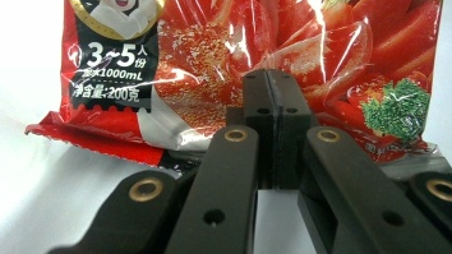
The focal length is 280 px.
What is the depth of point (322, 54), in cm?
9.6
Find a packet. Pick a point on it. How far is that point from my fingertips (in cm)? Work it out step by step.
Where the fingertips would meet: at (272, 105), depth ≈ 11.2 cm
Packet: at (187, 17), depth ≈ 9.3 cm
Ahead = object depth - fingertip depth = 9.3 - 11.2 = -1.9 cm
Right of the fingertips ≈ -3.0 cm
Down from the fingertips ≈ -3.0 cm
Straight-line distance = √(ahead² + right² + down²) = √((-1.9)² + (-3.0)² + (-3.0)²) = 4.6 cm
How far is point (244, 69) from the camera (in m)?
0.096
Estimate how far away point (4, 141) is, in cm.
12.6
